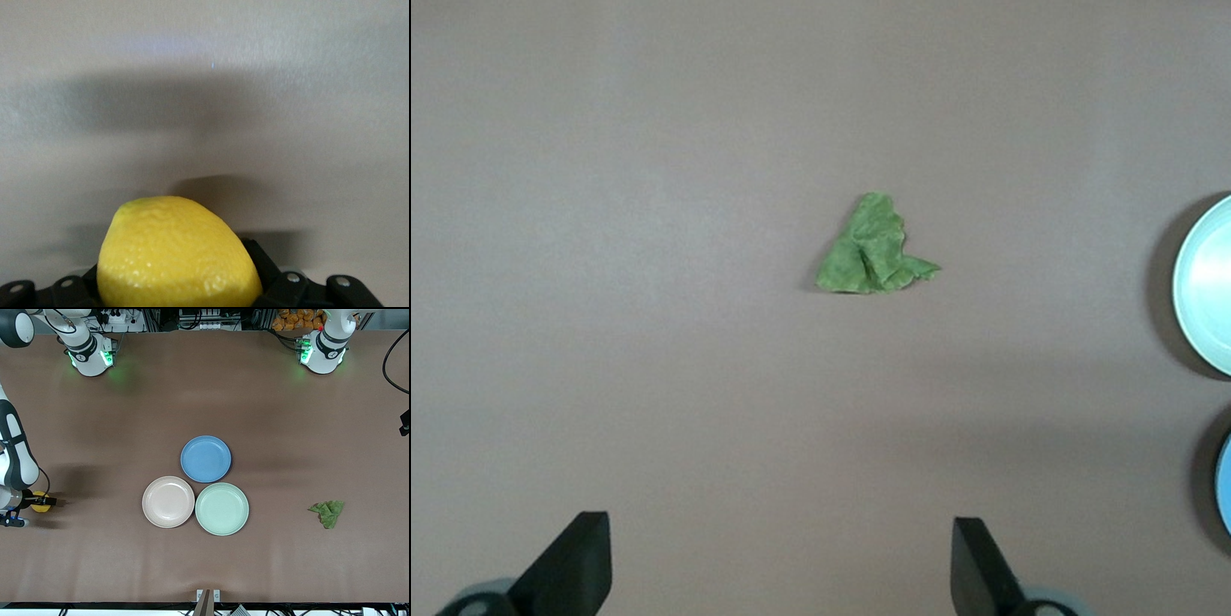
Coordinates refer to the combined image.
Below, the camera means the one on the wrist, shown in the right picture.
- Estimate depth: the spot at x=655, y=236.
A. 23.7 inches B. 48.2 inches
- A
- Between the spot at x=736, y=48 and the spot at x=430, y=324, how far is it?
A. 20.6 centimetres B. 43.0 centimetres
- B
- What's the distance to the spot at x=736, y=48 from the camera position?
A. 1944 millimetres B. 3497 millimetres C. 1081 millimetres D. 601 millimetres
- D
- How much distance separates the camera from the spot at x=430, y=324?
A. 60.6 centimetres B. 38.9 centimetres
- A
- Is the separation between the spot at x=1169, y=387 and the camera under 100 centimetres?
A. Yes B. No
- A
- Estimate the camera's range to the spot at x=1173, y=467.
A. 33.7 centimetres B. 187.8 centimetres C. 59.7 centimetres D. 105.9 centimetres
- C
